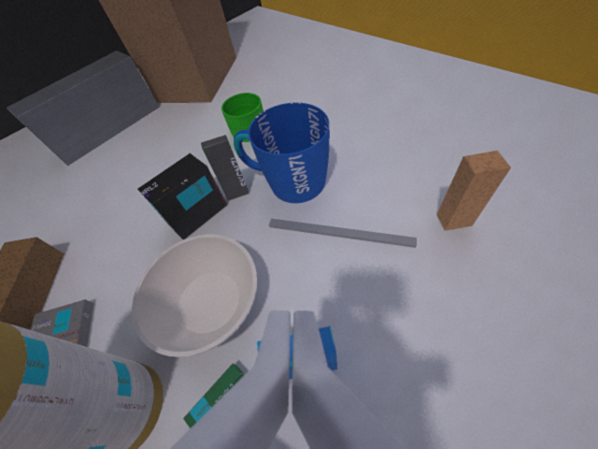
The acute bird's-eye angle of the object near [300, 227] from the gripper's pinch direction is 13°.
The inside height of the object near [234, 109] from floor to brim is 0.03m.
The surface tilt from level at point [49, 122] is 90°.
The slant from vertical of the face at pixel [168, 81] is 0°.
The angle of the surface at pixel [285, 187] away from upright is 7°.
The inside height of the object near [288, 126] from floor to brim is 0.08m.
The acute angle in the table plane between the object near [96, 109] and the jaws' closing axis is 50°.
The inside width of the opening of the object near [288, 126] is 0.08m.
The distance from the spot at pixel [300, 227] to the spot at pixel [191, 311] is 0.14m.
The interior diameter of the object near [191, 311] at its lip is 0.10m.
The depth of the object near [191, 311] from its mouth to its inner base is 0.03m.
